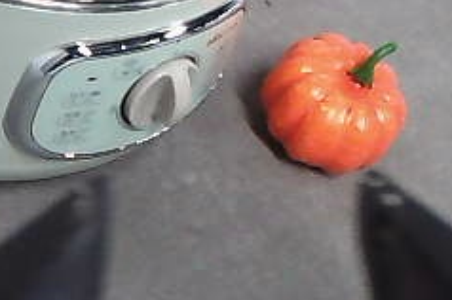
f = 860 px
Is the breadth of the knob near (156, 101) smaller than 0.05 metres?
Yes
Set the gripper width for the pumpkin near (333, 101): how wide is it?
0.078 metres
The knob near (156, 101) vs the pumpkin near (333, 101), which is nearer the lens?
The knob
